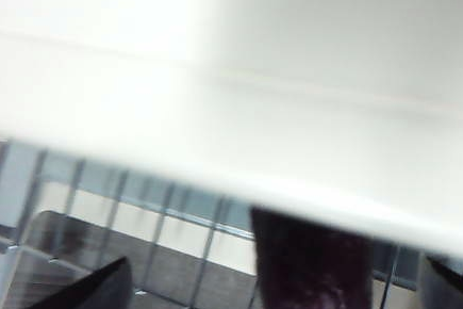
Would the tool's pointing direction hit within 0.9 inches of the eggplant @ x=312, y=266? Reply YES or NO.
YES.
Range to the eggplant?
4.9 inches.
